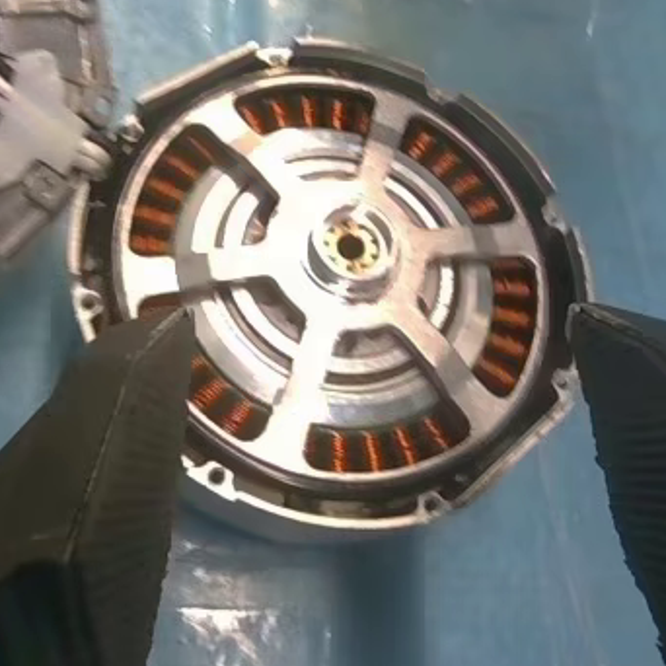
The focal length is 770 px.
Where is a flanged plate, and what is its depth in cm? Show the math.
Position in the image: (367, 248)
Endpoints: (191, 74), (477, 490)
Span in the image = √((477 - 191)² + (490 - 74)²) = 505 px
Actual span ≈ 9.0 cm
Distance from the camera = focal length · actual span / span in the image = 770 · 9.0 / 505 = 13.7 cm
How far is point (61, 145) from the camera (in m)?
0.125
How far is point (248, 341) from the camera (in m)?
0.129
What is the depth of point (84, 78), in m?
0.126
